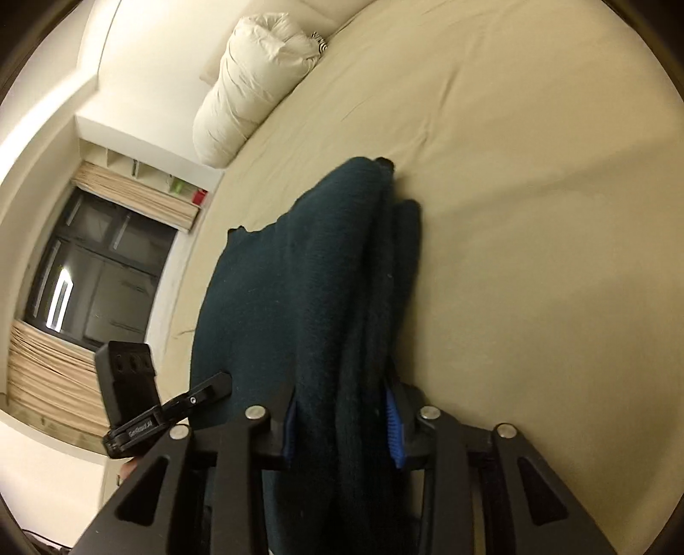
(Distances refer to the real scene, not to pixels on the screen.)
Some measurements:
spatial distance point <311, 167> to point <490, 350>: 28.3 cm.
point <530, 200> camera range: 8.9 cm.
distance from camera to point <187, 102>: 142.6 cm.
